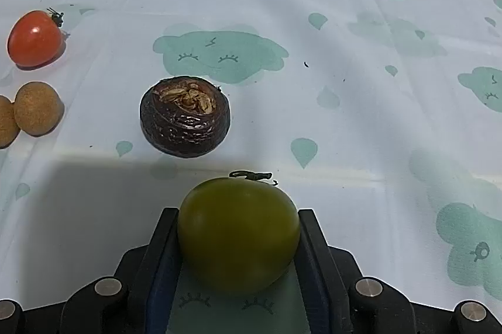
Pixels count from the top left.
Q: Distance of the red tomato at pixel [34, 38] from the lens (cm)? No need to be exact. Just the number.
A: 17
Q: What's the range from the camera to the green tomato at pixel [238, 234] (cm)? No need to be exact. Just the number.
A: 10
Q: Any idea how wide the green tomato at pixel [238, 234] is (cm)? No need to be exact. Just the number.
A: 4
